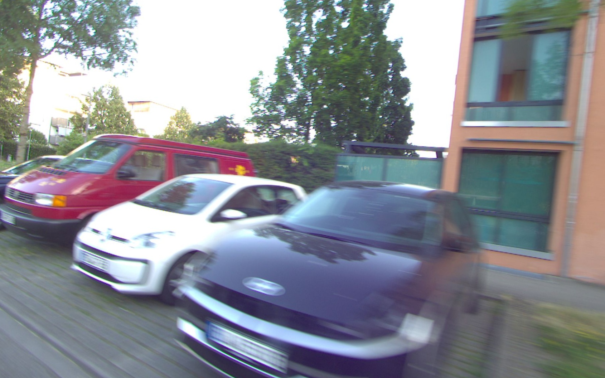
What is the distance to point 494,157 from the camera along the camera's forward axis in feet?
28.5

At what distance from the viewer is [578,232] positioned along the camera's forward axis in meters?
7.48

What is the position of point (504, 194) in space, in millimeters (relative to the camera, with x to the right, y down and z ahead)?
(4892, 130, 8512)

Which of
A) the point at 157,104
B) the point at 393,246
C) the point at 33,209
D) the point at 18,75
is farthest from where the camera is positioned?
the point at 157,104

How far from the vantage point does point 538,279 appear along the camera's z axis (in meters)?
7.04

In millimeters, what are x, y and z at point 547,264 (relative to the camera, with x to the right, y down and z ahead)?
(5405, 1602, 7705)

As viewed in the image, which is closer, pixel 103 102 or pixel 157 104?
pixel 103 102

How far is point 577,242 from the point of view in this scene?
7468 millimetres

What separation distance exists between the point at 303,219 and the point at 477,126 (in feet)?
23.0

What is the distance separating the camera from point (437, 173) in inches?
363

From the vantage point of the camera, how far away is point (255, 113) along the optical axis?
615 inches

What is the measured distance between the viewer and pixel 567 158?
25.0 feet

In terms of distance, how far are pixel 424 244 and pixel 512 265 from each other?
21.3 ft

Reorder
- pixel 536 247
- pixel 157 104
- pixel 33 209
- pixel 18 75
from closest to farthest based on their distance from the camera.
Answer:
pixel 33 209, pixel 536 247, pixel 18 75, pixel 157 104

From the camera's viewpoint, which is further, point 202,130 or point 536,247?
point 202,130

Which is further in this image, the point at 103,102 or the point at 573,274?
the point at 103,102

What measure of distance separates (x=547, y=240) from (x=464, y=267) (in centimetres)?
638

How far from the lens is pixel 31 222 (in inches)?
193

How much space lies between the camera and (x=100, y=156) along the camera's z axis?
574cm

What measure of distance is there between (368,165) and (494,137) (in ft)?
10.8

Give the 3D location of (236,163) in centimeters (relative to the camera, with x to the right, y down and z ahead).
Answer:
(-148, -55, 799)

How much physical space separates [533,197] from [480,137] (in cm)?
179

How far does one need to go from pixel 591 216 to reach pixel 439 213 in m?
6.38
